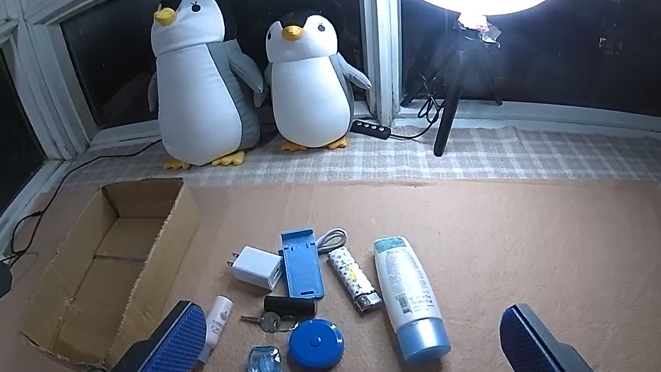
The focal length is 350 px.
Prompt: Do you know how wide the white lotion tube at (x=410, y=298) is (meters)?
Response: Looks like 0.046 meters.

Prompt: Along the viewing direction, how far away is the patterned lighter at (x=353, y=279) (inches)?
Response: Approximately 13.6 inches.

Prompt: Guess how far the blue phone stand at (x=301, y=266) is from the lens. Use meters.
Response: Looks like 0.357 meters.

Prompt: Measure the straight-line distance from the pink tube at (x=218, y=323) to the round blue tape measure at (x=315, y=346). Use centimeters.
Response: Just about 9.9 centimeters.

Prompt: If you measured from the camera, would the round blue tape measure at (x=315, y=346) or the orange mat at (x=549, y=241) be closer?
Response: Going with the round blue tape measure.

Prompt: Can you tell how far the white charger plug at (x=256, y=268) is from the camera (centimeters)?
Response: I'd say 34.7 centimeters.

